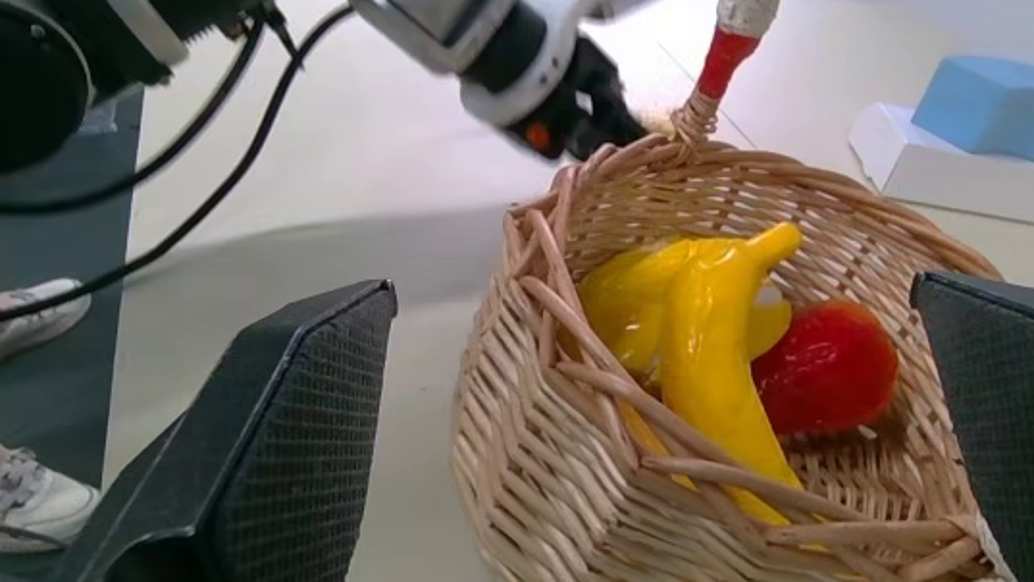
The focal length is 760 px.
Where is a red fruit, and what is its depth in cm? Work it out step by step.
Location: (825, 369)
Opposite edges: (810, 304), (841, 430)
Apparent size = √((841 − 810)² + (430 − 304)²) = 130 px
Physical size ≈ 4.9 cm
Distance from the camera = focal length × physical size / apparent size = 760 × 4.9 / 130 = 28.6 cm
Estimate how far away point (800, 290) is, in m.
0.327
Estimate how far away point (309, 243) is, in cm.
34.9
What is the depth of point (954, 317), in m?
0.095
